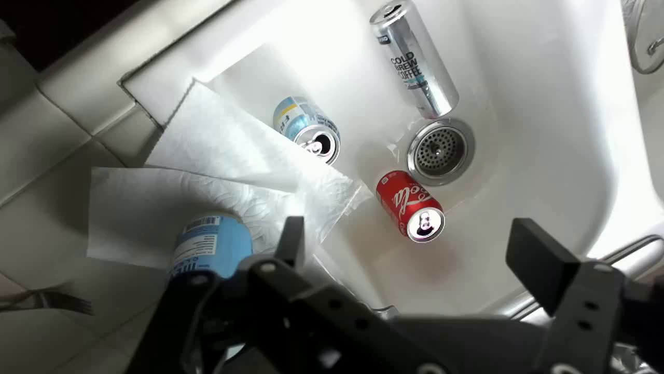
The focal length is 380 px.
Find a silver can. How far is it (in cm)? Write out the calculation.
Pixel: (415, 62)
Edge pixels: (394, 70), (435, 49)
Span in pixels = sqrt((435 - 394)^2 + (70 - 49)^2) = 46 px
Real span ≈ 5.8 cm
Depth = focal length * real span / span in pixels = 380 * 5.8 / 46 = 47.9 cm
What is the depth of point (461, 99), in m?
0.573
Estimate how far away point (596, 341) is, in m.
0.079
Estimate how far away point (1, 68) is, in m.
0.362
